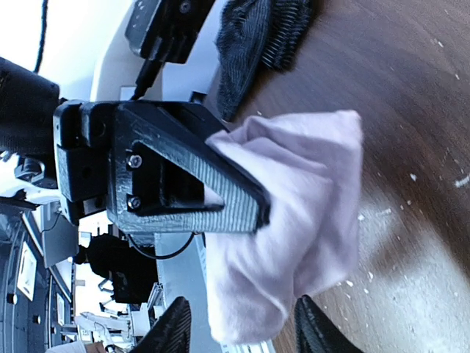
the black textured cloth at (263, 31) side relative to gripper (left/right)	right
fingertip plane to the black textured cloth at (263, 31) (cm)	21
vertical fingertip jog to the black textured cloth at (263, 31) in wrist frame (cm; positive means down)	-13
